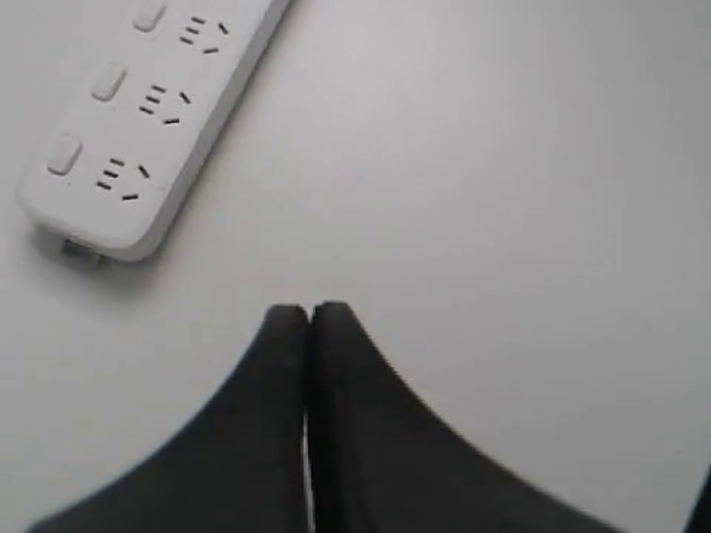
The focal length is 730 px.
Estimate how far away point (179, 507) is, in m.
0.062
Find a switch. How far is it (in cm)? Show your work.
Pixel: (105, 88)
Endpoints: (98, 100), (118, 64)
Apparent span = sqrt((118 - 98)^2 + (100 - 64)^2) = 41 px
Real span ≈ 2.1 cm
Distance from the camera = focal length * real span / apparent span = 730 * 2.1 / 41 = 37.4 cm
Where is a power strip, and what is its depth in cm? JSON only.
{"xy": [108, 181], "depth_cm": 33.8}
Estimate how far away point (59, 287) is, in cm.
35.5
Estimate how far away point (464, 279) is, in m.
0.343
